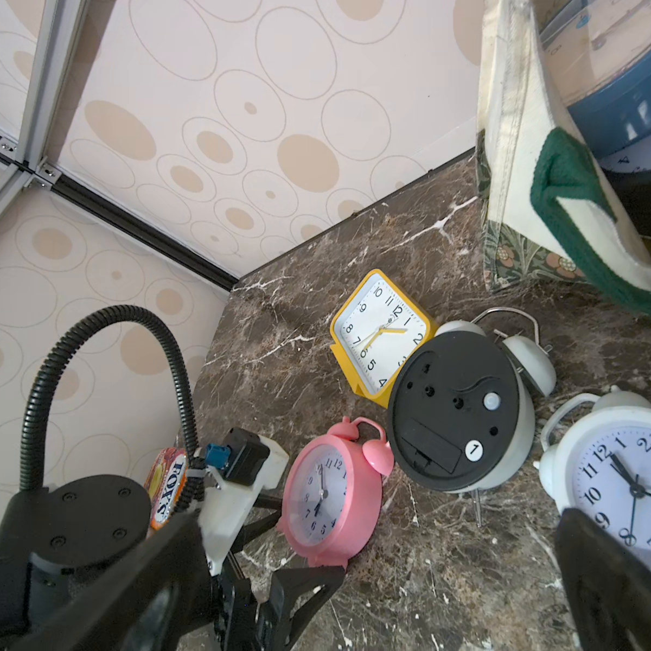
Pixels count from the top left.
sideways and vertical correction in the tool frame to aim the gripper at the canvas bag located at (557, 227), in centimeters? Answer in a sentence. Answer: It's 8.5 cm to the right and 4.8 cm up in the gripper's frame.
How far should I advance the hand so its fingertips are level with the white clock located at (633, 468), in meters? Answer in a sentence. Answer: Projected onto the approach axis, the distance from the fingertips to the white clock located at (633, 468) comes to 0.090 m.
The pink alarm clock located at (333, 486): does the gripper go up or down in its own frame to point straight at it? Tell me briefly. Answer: Move the gripper down.
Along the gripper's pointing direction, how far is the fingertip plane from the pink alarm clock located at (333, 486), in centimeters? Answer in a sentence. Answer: In the gripper's forward direction, the gap from the tips to the pink alarm clock located at (333, 486) measures 19.5 cm.
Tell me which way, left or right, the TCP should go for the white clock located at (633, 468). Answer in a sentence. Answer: The lateral correction needed for the white clock located at (633, 468) is to the right.
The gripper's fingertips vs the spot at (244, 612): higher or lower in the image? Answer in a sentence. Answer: The gripper's fingertips are higher in the image.
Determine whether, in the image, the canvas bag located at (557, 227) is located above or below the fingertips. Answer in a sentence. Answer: The canvas bag located at (557, 227) appears above the fingertips in the image.
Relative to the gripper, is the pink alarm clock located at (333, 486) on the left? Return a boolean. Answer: true
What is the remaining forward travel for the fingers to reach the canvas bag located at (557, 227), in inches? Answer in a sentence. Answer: Projected onto the approach axis, the distance from the fingertips to the canvas bag located at (557, 227) comes to 4.4 in.
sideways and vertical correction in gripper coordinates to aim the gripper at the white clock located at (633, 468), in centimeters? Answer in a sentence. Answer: The gripper should go 14.6 cm to the right and 7.5 cm down.
